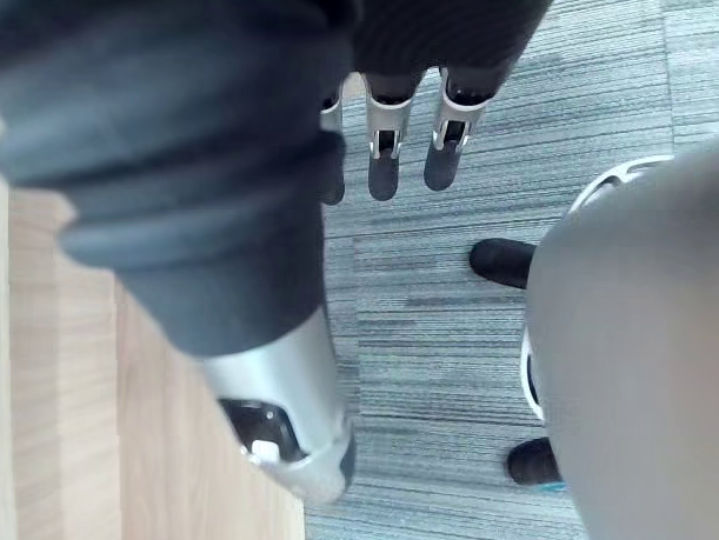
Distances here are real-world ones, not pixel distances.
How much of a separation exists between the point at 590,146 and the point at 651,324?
52.3 cm

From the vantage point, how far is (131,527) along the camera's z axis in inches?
24.96

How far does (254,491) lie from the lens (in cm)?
58.9

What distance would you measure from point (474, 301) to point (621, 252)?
451mm

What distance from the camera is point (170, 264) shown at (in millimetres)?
54

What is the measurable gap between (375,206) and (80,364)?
0.587 m

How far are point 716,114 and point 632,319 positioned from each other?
58.9 cm

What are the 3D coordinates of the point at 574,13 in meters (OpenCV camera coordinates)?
(0.325, -0.387, 0.558)

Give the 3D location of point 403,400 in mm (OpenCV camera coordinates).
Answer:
(73, 221, 601)

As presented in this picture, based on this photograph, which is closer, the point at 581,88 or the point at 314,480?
the point at 314,480

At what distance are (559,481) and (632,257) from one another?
530 mm

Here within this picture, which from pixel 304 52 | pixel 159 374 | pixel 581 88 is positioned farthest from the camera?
pixel 159 374

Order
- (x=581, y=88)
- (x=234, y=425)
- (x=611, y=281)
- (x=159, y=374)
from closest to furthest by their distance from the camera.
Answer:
(x=234, y=425), (x=611, y=281), (x=581, y=88), (x=159, y=374)

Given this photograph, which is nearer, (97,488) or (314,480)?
(314,480)

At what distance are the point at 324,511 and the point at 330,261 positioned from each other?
0.450m

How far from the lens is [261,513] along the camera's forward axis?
0.584 meters

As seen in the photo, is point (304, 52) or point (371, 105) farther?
point (371, 105)

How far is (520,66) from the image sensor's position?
576mm

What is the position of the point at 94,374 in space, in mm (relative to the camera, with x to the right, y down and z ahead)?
(-481, 190, 622)

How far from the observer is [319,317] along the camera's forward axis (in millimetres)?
71

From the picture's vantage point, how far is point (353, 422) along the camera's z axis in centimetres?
62.2

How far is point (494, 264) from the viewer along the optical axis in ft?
1.825

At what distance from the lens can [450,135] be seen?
0.486 ft
